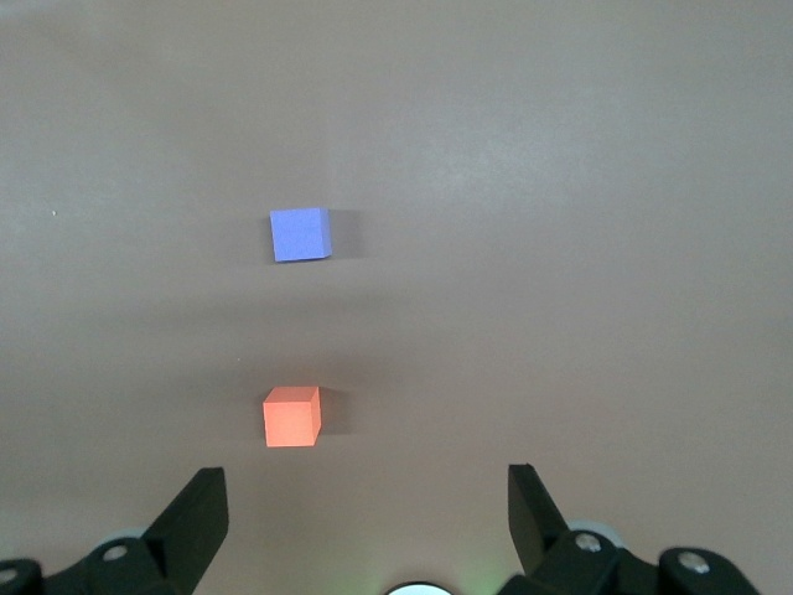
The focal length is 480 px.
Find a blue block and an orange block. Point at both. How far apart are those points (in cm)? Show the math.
Blue block: pixel (301, 229), depth ≈ 57.0 cm
Orange block: pixel (293, 418), depth ≈ 61.2 cm
Difference in the image plane ≈ 23.5 cm
Depth difference = 61.2 - 57.0 = 4.2 cm
Total distance = sqrt(difference in the image plane^2 + depth difference^2) = sqrt(23.5^2 + 4.2^2) = 23.9 cm
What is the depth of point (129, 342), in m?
0.661
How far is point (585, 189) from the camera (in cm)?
60.7
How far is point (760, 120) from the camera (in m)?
0.586
